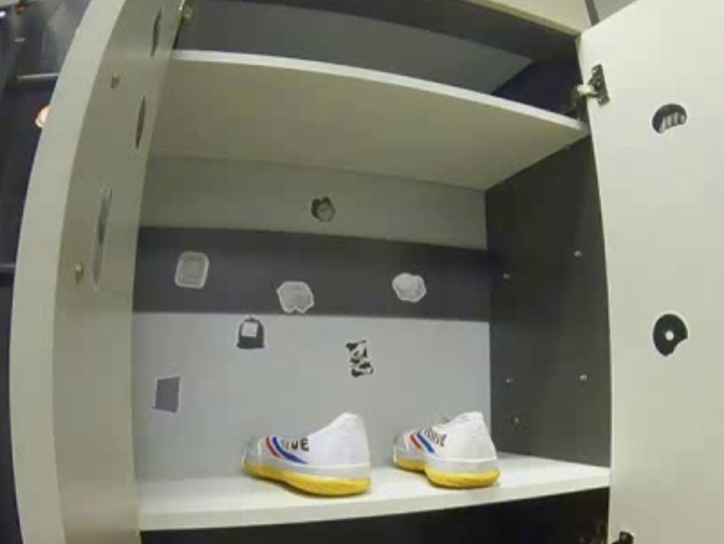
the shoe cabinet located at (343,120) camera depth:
612 millimetres
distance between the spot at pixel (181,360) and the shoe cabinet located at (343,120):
351 millimetres
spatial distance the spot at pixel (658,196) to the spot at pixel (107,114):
469 millimetres
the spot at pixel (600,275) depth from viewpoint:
562 millimetres
